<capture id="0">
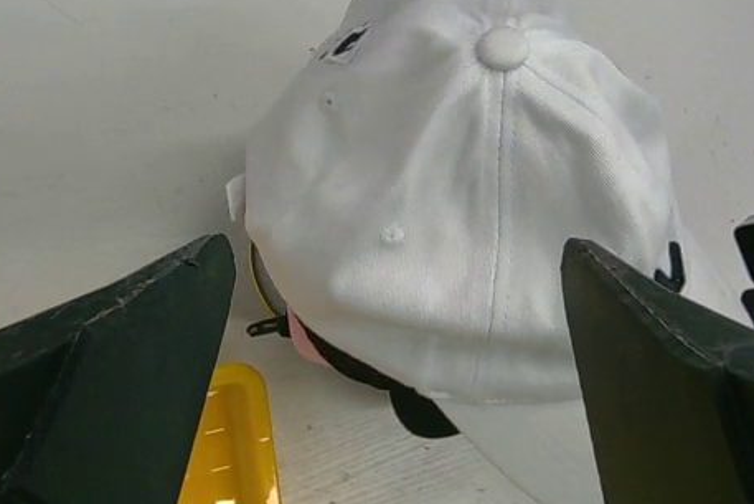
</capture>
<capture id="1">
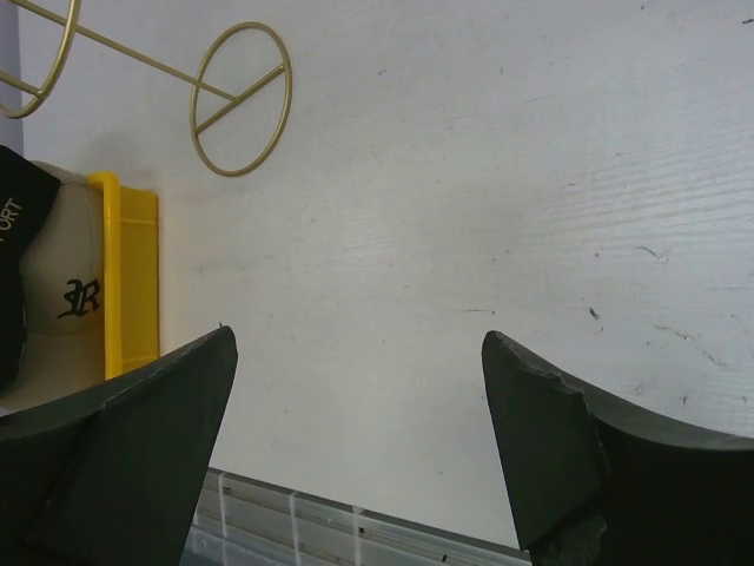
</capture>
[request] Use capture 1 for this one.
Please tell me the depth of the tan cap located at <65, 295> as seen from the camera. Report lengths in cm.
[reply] 44.6 cm
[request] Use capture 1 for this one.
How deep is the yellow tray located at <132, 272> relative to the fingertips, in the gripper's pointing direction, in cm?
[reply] 24.1 cm
